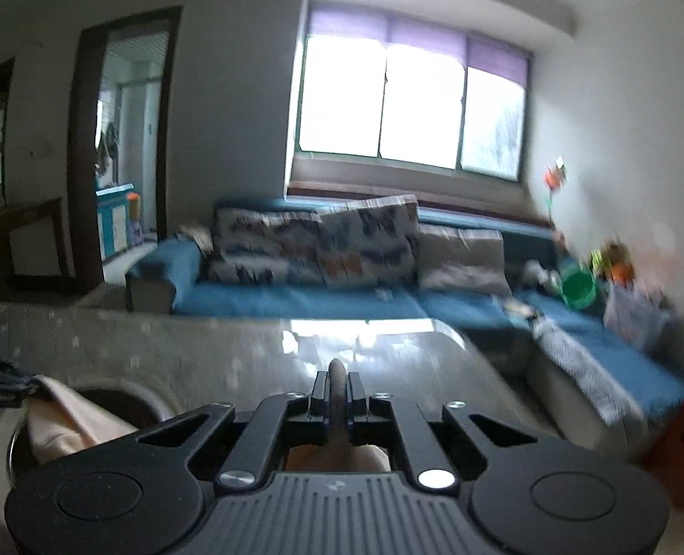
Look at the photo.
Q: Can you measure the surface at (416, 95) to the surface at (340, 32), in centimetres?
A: Somewhere around 81.5 centimetres.
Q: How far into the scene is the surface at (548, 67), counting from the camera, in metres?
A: About 2.057 metres from the camera.
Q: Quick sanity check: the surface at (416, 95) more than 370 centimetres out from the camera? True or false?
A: false
